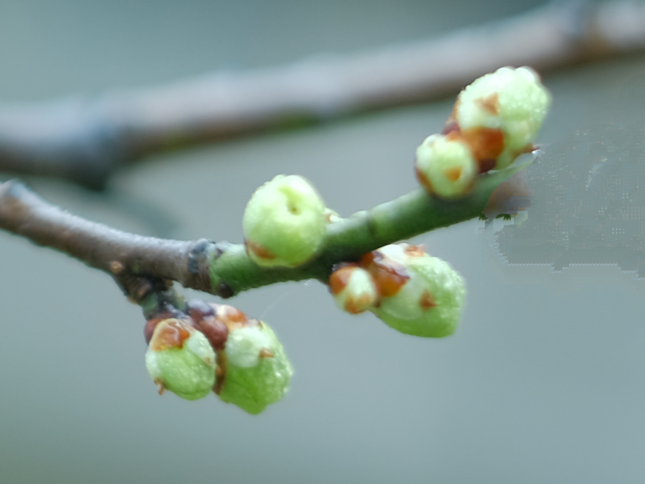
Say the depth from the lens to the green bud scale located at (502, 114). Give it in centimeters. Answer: about 5 centimeters
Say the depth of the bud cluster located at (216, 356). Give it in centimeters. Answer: about 6 centimeters
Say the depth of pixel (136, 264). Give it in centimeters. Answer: about 6 centimeters
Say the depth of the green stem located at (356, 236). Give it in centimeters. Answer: about 5 centimeters
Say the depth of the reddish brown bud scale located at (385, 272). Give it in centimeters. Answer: about 5 centimeters
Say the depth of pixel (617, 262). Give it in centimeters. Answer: about 5 centimeters
